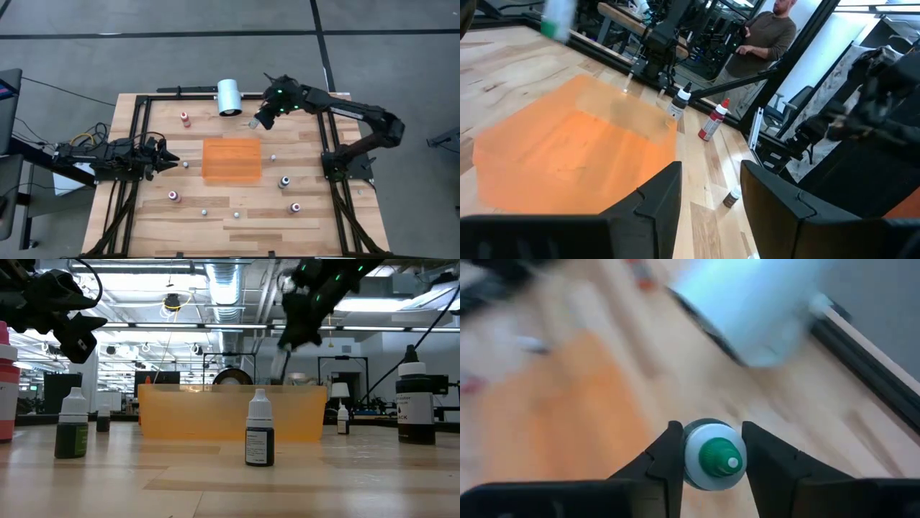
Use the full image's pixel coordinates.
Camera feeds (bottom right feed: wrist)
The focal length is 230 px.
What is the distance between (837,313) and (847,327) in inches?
1.63

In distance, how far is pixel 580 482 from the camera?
36mm

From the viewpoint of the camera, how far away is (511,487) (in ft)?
0.12

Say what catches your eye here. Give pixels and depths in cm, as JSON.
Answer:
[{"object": "small food coloring bottle", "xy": [711, 455], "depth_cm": 8.7}]

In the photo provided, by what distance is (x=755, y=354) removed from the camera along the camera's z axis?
0.21 meters

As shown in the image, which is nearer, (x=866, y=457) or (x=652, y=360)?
(x=866, y=457)

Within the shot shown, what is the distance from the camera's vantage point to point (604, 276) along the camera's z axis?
0.43 metres

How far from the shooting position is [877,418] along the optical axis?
251 millimetres

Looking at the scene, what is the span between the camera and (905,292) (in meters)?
0.30

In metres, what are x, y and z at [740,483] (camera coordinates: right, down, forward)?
(0.055, 0.104, 0.258)

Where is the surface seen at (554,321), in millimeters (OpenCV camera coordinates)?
(-247, -125, 419)

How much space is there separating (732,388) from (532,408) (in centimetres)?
30.6

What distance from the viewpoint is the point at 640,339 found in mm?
359

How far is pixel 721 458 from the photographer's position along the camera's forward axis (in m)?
0.08

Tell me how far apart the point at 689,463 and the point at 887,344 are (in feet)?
1.09

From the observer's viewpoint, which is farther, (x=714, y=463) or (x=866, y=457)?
(x=866, y=457)

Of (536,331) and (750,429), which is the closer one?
(750,429)

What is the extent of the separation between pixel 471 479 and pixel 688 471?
41.6 cm
